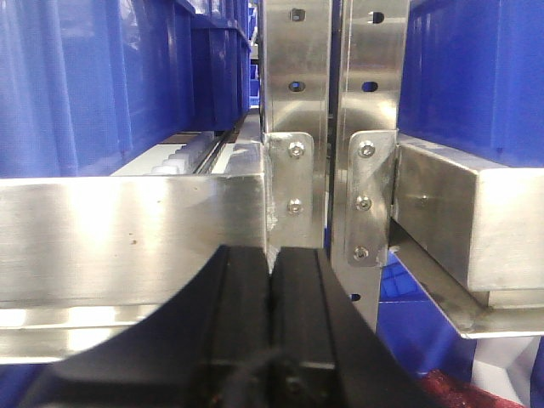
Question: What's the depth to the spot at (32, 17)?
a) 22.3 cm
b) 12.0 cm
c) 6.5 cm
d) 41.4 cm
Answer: a

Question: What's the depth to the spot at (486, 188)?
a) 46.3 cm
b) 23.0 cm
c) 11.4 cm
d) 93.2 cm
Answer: b

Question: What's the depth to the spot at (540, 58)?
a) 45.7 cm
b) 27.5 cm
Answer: b

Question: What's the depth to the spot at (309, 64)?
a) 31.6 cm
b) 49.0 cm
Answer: a

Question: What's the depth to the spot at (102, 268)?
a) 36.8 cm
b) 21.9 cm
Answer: b

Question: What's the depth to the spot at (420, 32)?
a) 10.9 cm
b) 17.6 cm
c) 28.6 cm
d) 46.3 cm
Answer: d

